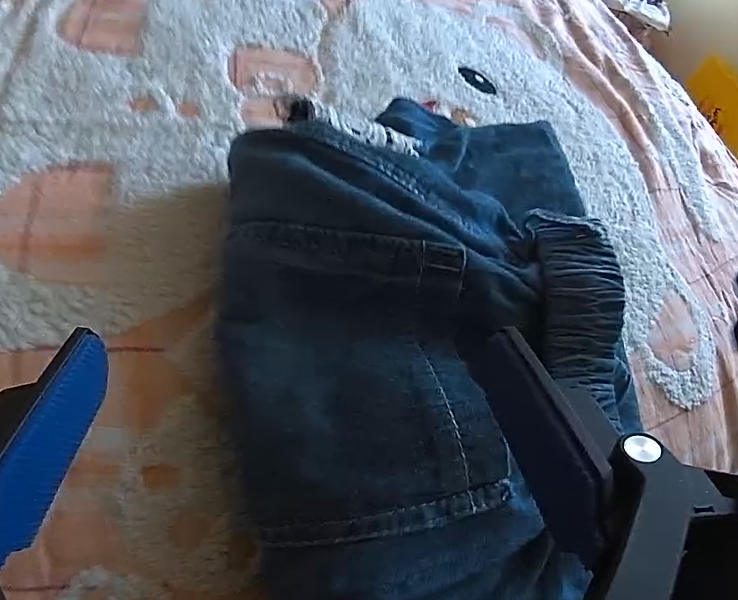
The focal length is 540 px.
Check which of the point at (443, 447) and the point at (12, 38) is farther from the camera. Answer in a sentence.
Of the point at (443, 447) and the point at (12, 38), the camera is farther from the point at (12, 38).
I need to know if the point at (627, 325) is closer than 21 cm to the camera.
no
Report the depth value at the point at (321, 523). Answer in a sentence.
The distance from the camera to the point at (321, 523) is 13.6 cm.
Which is nearest the camera out of the point at (504, 335) and the point at (284, 462)? Answer in a sentence.
For the point at (504, 335) versus the point at (284, 462), closer to the camera is the point at (504, 335).
